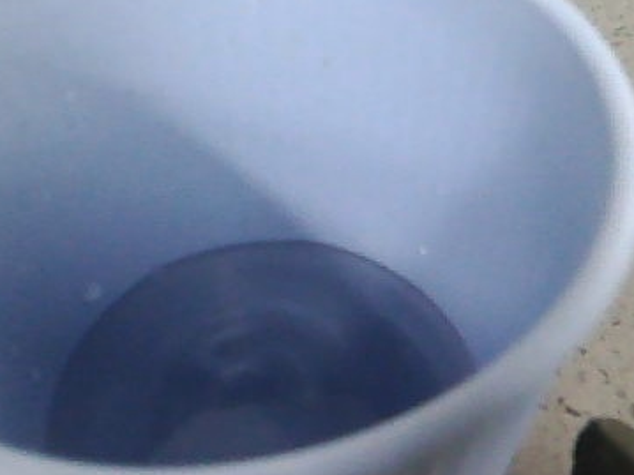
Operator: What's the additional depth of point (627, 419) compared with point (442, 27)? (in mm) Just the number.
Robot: 75
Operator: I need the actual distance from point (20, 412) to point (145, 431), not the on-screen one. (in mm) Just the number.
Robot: 21
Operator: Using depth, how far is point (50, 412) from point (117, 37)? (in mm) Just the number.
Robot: 54
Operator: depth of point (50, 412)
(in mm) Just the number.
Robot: 124
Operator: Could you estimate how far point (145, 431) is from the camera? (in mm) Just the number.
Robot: 130
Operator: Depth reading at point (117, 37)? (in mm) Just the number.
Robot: 114
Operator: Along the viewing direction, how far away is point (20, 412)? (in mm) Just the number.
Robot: 116
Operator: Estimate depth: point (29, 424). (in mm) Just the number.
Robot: 118
